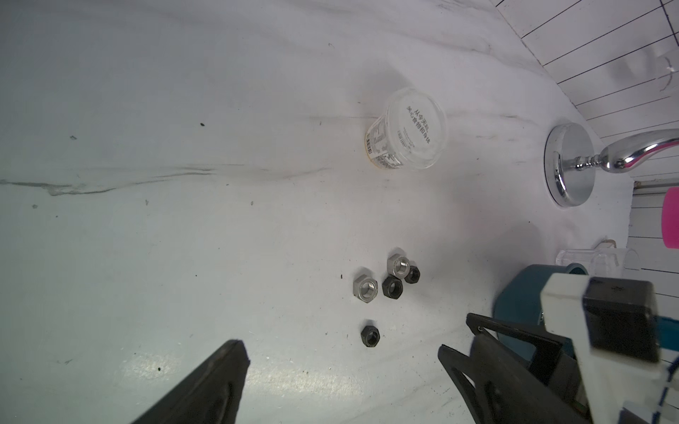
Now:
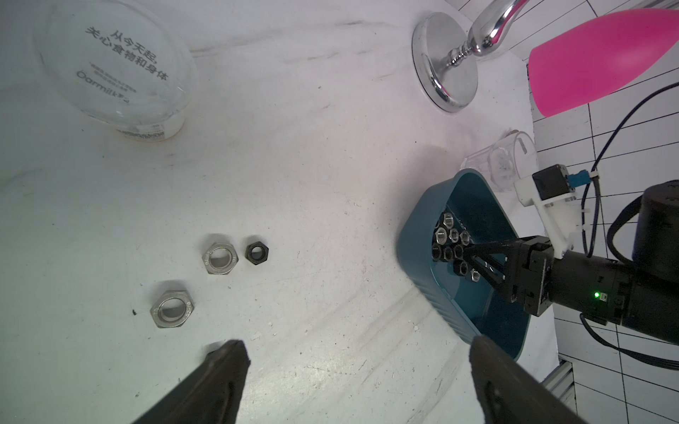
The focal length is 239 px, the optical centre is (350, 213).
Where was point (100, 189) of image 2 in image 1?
[349, 189]
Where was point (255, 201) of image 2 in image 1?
[418, 229]
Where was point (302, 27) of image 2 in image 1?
[478, 112]
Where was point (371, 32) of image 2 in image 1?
[520, 125]
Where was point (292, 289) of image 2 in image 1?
[421, 304]
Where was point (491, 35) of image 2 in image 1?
[626, 160]
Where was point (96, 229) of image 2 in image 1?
[340, 213]
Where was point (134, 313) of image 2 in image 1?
[340, 276]
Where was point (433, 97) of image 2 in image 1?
[551, 189]
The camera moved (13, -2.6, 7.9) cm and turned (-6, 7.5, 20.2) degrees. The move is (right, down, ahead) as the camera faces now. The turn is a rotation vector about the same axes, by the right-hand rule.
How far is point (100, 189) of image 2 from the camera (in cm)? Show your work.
Same point in image 1: (349, 189)
Lens distortion: small
Corrected for the turn = (349, 189) rotated by (6, -7.5, -20.2) degrees = (305, 171)
Shift in x = 305 - 100 = 205 px
Pixels from centre = 305 - 350 = -45 px
Depth = (focal length * move right - pixels from centre * move ahead) / shift = (239 * 13 - (-45) * 7.9) / 205 = (3107 - (-355.5)) / 205 = 3462.5 / 205 = 16.9 cm
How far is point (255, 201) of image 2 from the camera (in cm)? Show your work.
Same point in image 1: (418, 229)
Lens distortion: small
Corrected for the turn = (418, 229) rotated by (6, -7.5, -20.2) degrees = (383, 186)
Shift in x = 383 - 255 = 128 px
Pixels from centre = 383 - 350 = 33 px
Depth = (focal length * move right - pixels from centre * move ahead) / shift = (239 * 13 - 33 * 7.9) / 128 = (3107 - 260.7) / 128 = 2846.3 / 128 = 22.2 cm
